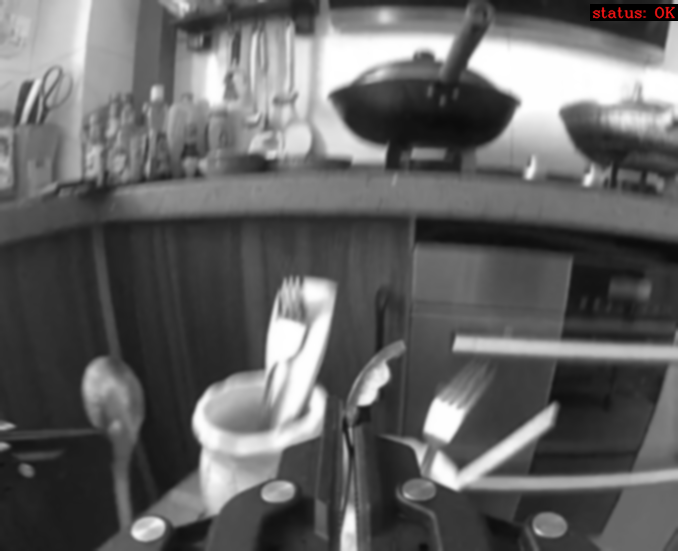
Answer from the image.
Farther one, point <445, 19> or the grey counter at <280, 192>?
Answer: point <445, 19>
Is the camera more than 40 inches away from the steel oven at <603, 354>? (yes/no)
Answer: no
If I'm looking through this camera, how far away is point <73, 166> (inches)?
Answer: 33.4 inches
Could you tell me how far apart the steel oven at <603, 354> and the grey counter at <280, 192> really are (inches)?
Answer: 17.3 inches
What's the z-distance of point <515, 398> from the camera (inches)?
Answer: 19.8 inches
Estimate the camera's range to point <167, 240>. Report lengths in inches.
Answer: 21.8 inches
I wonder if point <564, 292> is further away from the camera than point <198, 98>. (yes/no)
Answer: no
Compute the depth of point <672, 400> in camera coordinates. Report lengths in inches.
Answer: 17.7 inches
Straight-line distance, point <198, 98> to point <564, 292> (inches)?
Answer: 41.4 inches
